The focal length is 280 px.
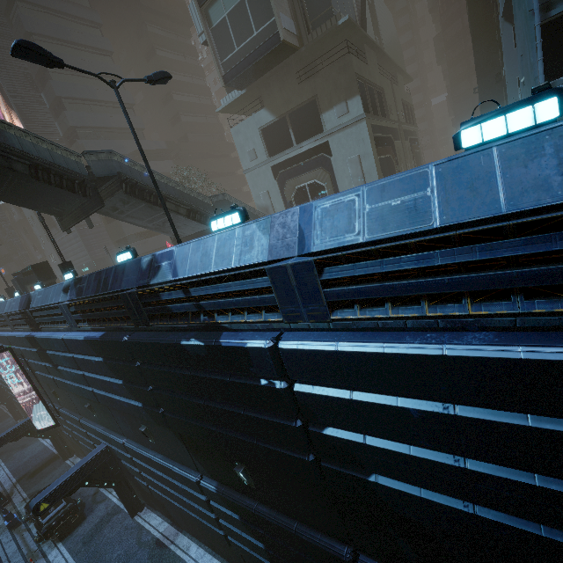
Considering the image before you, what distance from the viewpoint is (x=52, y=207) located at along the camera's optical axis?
14.3m

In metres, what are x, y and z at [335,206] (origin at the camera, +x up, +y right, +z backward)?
(1.22, 0.88, -4.55)

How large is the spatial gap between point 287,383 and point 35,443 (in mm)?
36364

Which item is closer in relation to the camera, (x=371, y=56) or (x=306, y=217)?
(x=306, y=217)

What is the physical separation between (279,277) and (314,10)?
24.3 metres

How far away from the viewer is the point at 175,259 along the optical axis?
722 centimetres

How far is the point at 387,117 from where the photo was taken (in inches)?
1030

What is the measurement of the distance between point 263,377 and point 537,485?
439cm

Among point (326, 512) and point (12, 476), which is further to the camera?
point (12, 476)

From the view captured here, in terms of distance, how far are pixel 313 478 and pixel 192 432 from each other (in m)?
4.36

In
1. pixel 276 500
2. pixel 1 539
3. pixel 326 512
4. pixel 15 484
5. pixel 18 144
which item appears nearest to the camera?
pixel 326 512

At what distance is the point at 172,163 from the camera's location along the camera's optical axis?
38.7 metres

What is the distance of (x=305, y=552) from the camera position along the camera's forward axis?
7.81 m

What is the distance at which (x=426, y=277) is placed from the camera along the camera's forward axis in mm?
3830

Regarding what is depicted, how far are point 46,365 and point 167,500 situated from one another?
33.9 feet

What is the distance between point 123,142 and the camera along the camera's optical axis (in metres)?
33.6

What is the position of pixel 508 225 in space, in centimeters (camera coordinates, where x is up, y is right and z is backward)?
(61, 248, -308)

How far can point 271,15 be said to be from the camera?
18.6 m

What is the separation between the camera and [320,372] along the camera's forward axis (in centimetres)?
484

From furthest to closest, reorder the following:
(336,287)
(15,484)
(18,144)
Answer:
(15,484) → (18,144) → (336,287)

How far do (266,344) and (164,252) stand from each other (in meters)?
4.23

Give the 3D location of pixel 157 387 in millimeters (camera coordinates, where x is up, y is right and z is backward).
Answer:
(-3457, -4059, -9180)
